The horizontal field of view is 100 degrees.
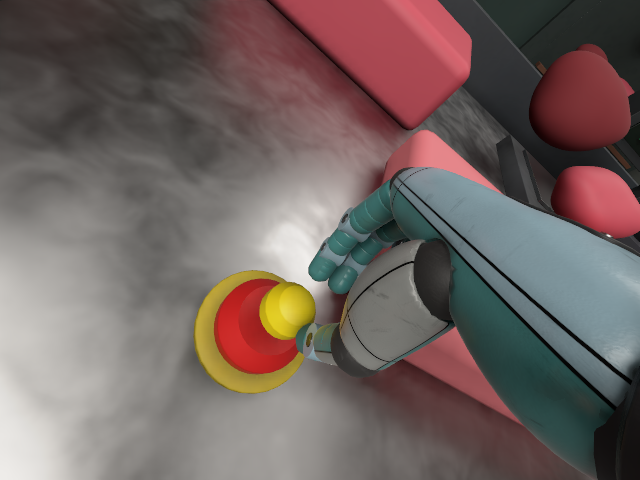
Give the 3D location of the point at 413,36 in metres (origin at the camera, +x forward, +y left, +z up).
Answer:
(0.470, -0.164, 0.356)

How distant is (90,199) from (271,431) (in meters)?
0.246

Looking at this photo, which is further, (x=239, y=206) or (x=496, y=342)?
(x=239, y=206)

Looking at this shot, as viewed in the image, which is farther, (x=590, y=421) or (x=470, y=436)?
(x=470, y=436)

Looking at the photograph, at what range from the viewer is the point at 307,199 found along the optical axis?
0.356 m

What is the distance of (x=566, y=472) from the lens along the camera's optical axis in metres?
0.390

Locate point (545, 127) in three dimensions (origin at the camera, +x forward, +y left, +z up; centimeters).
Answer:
(68.8, -57.7, 28.8)

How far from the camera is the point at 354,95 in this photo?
55.2 centimetres

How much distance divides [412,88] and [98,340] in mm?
601

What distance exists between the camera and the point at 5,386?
16.1 centimetres

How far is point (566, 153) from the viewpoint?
1.110 metres

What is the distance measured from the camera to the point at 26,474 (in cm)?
15.1

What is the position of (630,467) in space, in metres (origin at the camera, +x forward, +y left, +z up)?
(0.040, -0.047, -0.034)

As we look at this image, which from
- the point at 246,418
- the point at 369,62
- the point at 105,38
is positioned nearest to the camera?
the point at 246,418

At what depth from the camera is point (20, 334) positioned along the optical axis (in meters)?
0.173

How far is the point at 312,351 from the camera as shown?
149mm

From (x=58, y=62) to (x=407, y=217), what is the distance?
0.367 metres

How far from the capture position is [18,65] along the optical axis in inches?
9.53

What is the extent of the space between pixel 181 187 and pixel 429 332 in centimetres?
26.8

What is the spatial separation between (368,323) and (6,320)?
0.762 ft

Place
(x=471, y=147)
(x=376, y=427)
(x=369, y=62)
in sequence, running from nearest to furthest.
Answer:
(x=376, y=427) → (x=369, y=62) → (x=471, y=147)

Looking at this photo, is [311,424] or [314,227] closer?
[311,424]

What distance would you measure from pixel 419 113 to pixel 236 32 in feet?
1.203
